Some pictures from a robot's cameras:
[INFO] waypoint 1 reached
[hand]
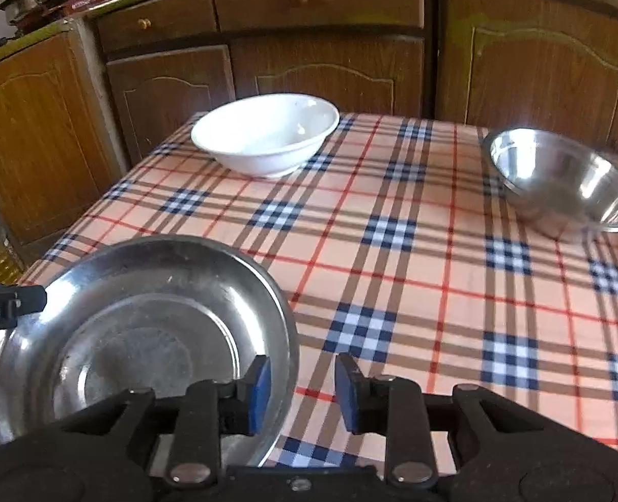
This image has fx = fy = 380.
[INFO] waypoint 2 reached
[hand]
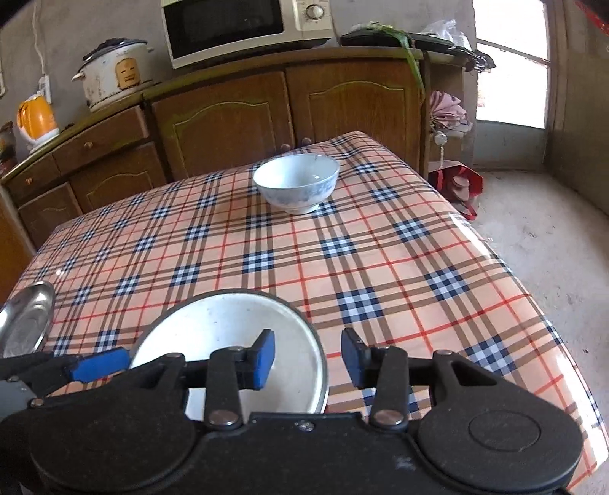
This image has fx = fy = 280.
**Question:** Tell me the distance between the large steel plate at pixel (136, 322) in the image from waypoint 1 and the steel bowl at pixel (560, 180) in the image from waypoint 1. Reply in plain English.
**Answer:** Going straight from the large steel plate at pixel (136, 322) in the image from waypoint 1 to the steel bowl at pixel (560, 180) in the image from waypoint 1 covers 397 mm.

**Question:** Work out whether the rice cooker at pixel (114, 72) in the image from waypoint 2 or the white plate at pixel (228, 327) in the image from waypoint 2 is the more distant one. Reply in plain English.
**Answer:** As for the rice cooker at pixel (114, 72) in the image from waypoint 2 and the white plate at pixel (228, 327) in the image from waypoint 2, the farther away is the rice cooker.

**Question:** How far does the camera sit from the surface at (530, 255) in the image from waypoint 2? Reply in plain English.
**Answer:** Along the camera's viewing axis, the surface at (530, 255) in the image from waypoint 2 is 863 mm out.

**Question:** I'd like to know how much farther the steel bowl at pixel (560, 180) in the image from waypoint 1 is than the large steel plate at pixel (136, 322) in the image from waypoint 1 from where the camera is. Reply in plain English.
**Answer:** Subtracting the depth of the large steel plate at pixel (136, 322) in the image from waypoint 1 from that of the steel bowl at pixel (560, 180) in the image from waypoint 1 gives 113 mm.

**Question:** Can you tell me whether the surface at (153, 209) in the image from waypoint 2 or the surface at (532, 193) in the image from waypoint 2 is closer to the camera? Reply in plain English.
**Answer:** Between the surface at (153, 209) in the image from waypoint 2 and the surface at (532, 193) in the image from waypoint 2, the one more in the foreground is the surface at (153, 209) in the image from waypoint 2.

